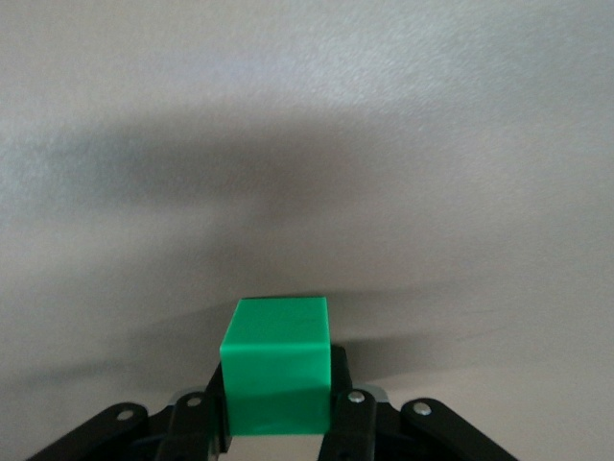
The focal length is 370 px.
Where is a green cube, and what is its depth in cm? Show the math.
Position in the image: (275, 345)
Edge pixels: (275, 298), (275, 434)
Apparent size = 434 - 298 = 136 px
Real size ≈ 4.7 cm
Depth = focal length · real size / apparent size = 370 · 4.7 / 136 = 12.8 cm
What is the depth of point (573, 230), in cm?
13.9
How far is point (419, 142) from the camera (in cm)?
12.9
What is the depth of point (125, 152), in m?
0.128
